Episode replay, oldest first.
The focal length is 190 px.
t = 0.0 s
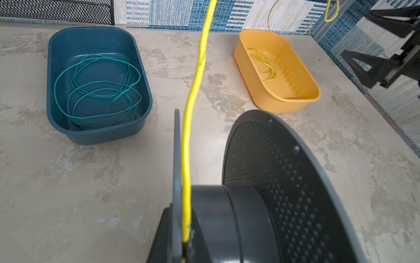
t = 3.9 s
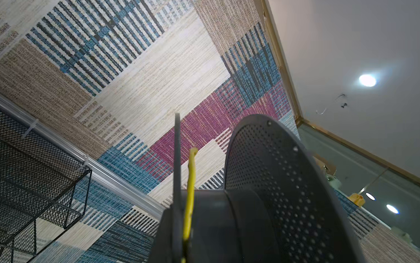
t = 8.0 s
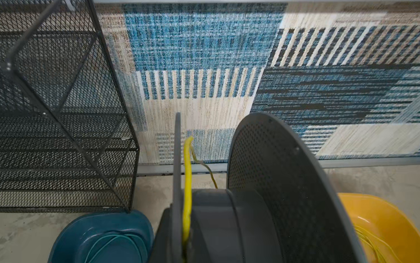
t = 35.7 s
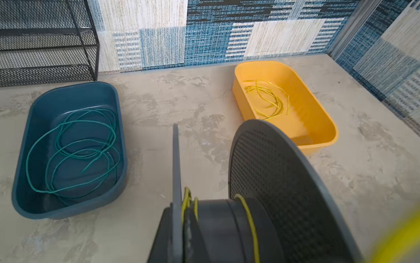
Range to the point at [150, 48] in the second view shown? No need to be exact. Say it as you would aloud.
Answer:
Thirty-nine centimetres.
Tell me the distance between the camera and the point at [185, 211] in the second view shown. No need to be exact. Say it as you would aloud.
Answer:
Nine centimetres.
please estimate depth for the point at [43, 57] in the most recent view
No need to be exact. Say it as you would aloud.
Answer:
Thirty-nine centimetres.
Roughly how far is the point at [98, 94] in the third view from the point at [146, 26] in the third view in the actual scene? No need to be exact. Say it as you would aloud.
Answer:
Fifteen centimetres.
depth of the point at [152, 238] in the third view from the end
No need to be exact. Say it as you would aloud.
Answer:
Seventy-five centimetres.
